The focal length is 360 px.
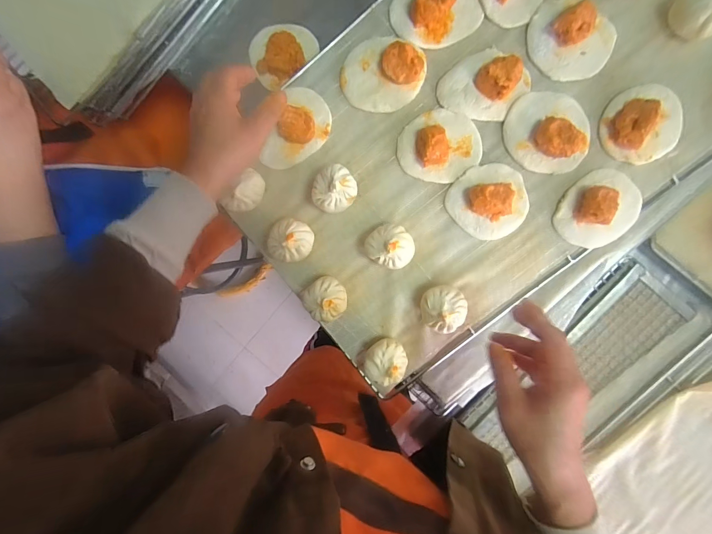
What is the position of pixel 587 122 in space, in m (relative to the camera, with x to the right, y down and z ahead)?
(0.270, -0.168, 0.417)

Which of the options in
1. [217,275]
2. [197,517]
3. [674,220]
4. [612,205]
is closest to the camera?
[197,517]

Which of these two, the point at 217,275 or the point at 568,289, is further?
the point at 217,275

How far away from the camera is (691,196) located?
434mm

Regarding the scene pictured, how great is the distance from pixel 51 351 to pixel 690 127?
0.655 metres

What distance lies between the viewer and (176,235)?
0.307 m

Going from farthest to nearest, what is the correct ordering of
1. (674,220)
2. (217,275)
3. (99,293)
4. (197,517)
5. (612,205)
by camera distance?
1. (217,275)
2. (674,220)
3. (612,205)
4. (99,293)
5. (197,517)

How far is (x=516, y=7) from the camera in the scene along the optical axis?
0.402 meters

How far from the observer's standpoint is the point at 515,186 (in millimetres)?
423

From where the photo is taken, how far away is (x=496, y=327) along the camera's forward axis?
45.5 centimetres

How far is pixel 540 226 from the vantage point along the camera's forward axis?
43.3 centimetres

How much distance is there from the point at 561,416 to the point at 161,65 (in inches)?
24.32

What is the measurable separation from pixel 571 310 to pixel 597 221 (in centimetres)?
12.4

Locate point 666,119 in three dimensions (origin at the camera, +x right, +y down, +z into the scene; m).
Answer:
(0.350, -0.166, 0.403)

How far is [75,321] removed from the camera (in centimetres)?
26.5

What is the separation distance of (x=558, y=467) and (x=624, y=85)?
1.347 feet

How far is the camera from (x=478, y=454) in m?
0.371

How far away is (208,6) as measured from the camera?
0.478m

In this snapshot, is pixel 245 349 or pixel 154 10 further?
pixel 245 349

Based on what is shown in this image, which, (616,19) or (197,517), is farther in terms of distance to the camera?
(616,19)

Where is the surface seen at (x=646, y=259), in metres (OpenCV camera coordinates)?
(0.385, -0.011, 0.474)

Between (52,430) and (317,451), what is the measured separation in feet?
0.512

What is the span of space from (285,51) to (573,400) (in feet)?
1.662
